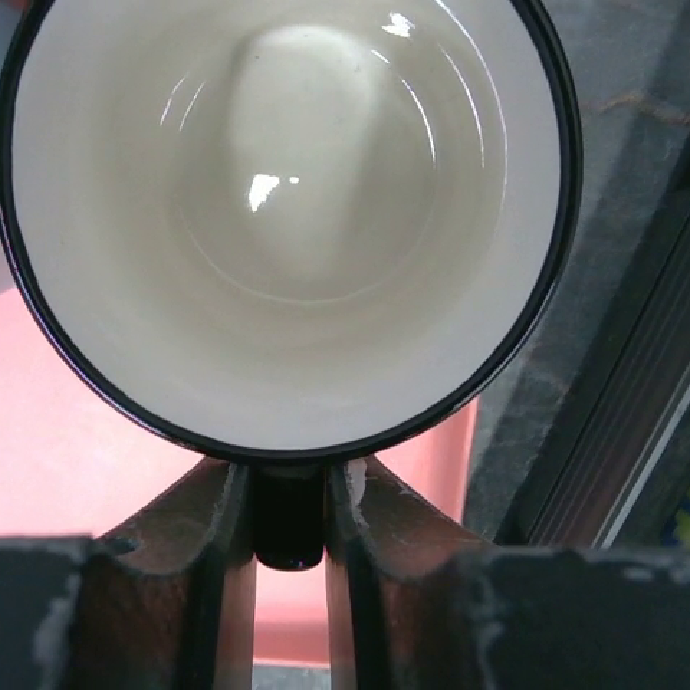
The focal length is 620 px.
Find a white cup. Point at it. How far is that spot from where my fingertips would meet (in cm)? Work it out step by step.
Where the fingertips would meet: pixel (290, 424), depth ≈ 14.9 cm
White cup: pixel (286, 166), depth ≈ 14.0 cm
Forward = object depth - fingertip depth = 14.0 - 14.9 = -0.9 cm
Right of the fingertips ≈ -0.1 cm
Down from the fingertips ≈ -5.9 cm
Distance = sqrt(forward^2 + right^2 + down^2) = sqrt((-0.9)^2 + (-0.1)^2 + (-5.9)^2) = 6.0 cm
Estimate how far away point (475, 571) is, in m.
0.035
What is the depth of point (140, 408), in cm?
9.9
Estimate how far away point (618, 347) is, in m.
0.180
